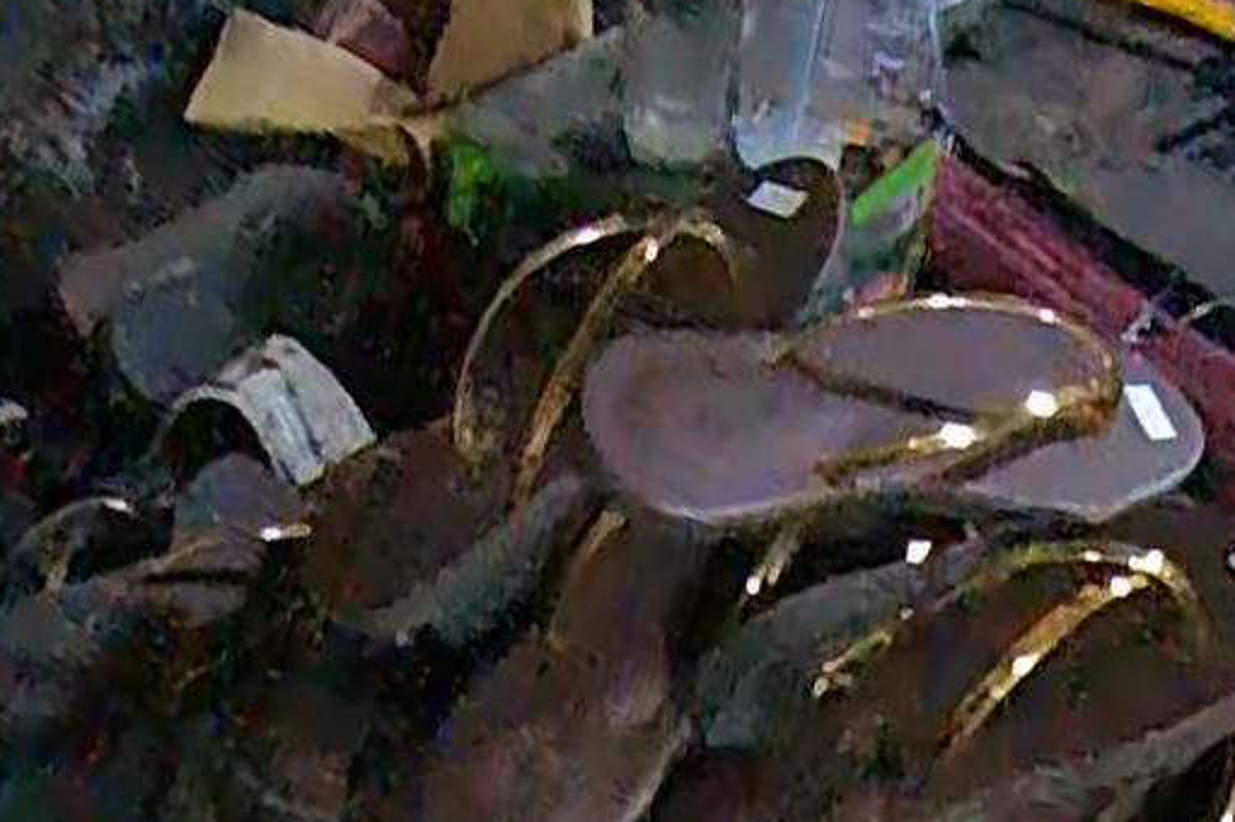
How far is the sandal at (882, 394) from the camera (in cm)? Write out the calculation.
Edges: (581, 418), (1195, 410)
Physical size ≈ 20.1 cm
Apparent size = sqrt((1195 - 581)^2 + (418 - 410)^2) = 614 px
Focal length ≈ 1640 px
Depth = focal length * physical size / apparent size = 1640 * 20.1 / 614 = 53.7 cm
